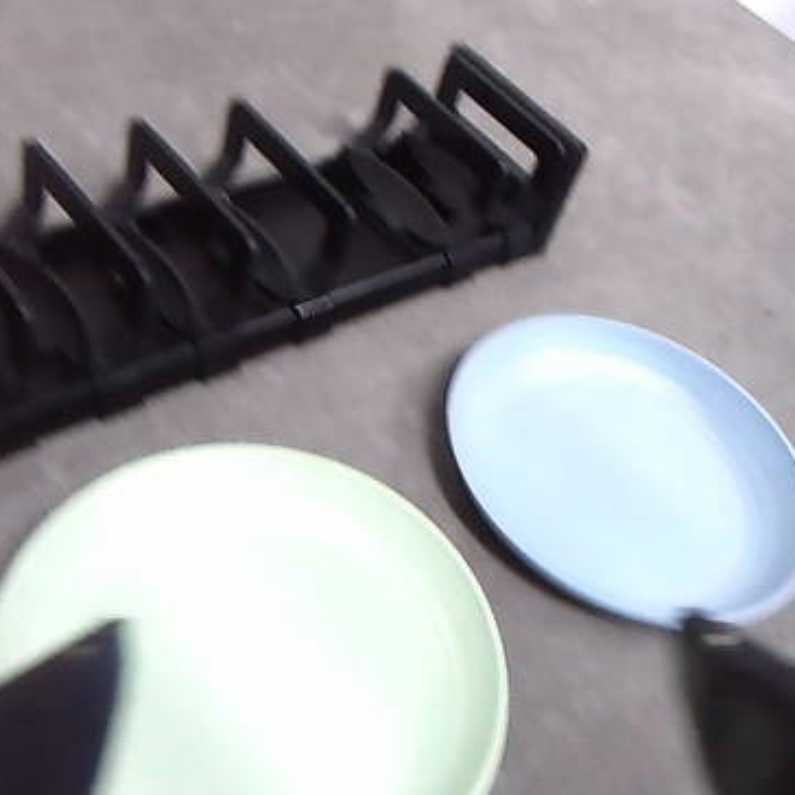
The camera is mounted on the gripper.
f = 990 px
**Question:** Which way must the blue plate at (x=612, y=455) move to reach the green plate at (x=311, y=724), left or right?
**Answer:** left

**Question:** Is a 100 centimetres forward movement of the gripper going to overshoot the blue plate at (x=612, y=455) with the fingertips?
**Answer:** Yes.

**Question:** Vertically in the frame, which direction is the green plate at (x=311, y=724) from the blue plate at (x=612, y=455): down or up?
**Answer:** down

